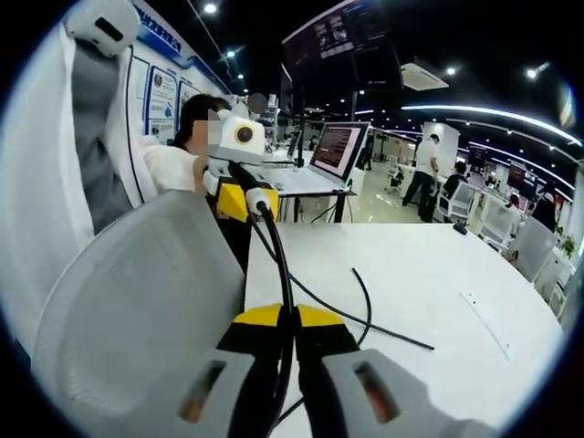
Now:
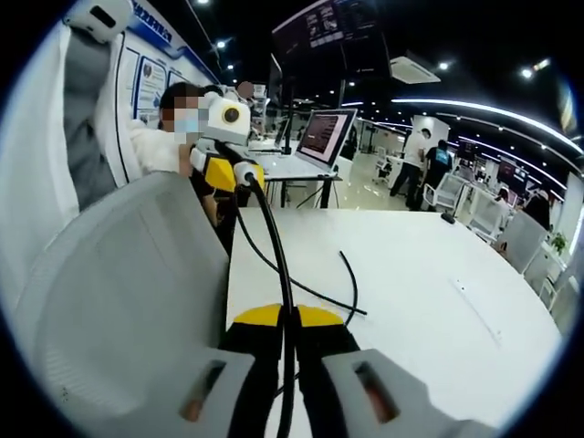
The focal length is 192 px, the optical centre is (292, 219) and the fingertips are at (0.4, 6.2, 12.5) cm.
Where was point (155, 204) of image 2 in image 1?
[171, 224]
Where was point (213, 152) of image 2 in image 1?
[225, 176]
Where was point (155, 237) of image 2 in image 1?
[172, 257]
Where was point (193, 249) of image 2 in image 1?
[210, 268]
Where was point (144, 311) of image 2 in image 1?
[161, 329]
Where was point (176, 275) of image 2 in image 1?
[192, 291]
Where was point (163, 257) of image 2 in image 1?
[180, 277]
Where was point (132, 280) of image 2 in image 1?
[150, 300]
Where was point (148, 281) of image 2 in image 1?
[165, 300]
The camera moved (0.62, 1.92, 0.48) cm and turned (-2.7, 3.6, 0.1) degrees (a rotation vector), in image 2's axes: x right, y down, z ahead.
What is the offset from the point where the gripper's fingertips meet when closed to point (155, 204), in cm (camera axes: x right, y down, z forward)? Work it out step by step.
In image 1: (171, 224)
Lens distortion: too large to triangulate
Depth by eye ≈ 24.7 cm
Right of the camera ≈ -21.6 cm
Down from the camera ≈ -2.3 cm
Offset = (right, down, depth) − fingertips = (-21.6, -2.3, 24.7) − (0.4, 6.2, 12.5) = (-22.0, -8.5, 12.2) cm
Is that point where the fingertips would close? no
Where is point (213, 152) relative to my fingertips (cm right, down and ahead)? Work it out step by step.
In image 1: (225, 176)
Lens distortion: too large to triangulate
Depth by eye ≈ 20.5 cm
Right of the camera ≈ -9.4 cm
Down from the camera ≈ -7.9 cm
Offset = (right, down, depth) − fingertips = (-9.4, -7.9, 20.5) − (0.4, 6.2, 12.5) = (-9.8, -14.1, 8.0) cm
Is that point where the fingertips would close? no
